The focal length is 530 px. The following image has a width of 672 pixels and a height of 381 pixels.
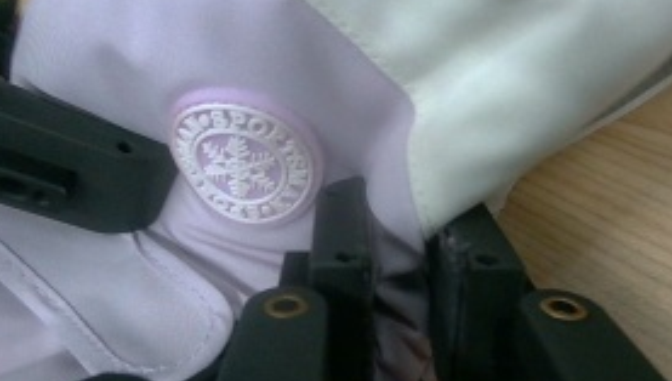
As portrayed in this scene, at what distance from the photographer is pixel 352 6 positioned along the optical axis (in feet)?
0.251

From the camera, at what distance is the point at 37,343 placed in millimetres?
104

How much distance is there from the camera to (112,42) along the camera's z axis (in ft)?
0.276

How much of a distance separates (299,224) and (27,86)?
0.179ft

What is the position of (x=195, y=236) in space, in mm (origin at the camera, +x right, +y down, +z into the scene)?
(-28, 9, 105)

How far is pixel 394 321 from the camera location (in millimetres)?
92

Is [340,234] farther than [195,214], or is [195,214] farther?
[195,214]

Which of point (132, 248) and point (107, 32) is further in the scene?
point (132, 248)

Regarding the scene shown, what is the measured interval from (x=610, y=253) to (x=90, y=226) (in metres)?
0.110

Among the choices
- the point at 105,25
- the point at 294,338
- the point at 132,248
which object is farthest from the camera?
the point at 132,248

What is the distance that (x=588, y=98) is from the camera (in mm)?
78

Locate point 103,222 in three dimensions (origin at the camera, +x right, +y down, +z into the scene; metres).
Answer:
(-0.042, 0.006, 0.095)

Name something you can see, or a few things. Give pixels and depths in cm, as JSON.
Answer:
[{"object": "round snowflake badge", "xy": [243, 163], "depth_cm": 9.0}]

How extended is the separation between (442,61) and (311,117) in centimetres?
2.2

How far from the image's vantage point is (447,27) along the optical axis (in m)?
0.077

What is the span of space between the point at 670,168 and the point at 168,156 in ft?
0.370

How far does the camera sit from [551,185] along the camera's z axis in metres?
0.129

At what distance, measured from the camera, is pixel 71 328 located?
98 millimetres
